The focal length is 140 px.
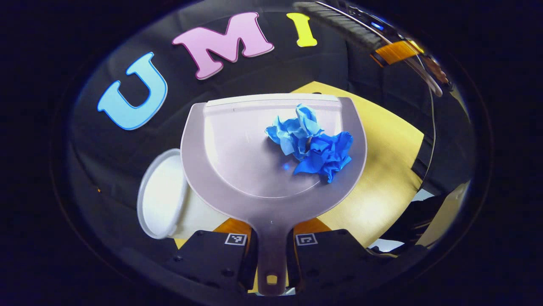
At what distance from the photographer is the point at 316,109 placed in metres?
0.146

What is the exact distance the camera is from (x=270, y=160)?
145 millimetres

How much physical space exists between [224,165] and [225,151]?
0.68 inches

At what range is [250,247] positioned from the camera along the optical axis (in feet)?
0.227

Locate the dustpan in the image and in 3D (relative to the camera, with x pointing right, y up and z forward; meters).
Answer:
(238, 157), at (-0.036, -0.003, 0.146)

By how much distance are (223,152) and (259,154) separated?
0.041 metres

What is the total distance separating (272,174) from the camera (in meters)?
0.142

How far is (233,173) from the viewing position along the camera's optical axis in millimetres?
143

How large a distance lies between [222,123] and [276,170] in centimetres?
8.7

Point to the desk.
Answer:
(381, 187)

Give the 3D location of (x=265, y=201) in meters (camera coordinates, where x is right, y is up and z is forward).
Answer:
(-0.006, -0.053, 0.130)

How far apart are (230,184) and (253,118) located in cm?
8.7

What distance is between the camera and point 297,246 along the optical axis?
6.3 centimetres

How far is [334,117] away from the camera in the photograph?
0.481 ft

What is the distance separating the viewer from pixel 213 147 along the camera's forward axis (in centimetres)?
14.6

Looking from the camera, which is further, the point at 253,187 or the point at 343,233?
the point at 253,187

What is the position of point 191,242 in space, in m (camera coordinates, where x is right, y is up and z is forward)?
(-0.050, -0.063, 0.057)

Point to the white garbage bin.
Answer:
(159,199)

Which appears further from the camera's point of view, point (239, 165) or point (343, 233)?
point (239, 165)

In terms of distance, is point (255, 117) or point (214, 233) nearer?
point (214, 233)
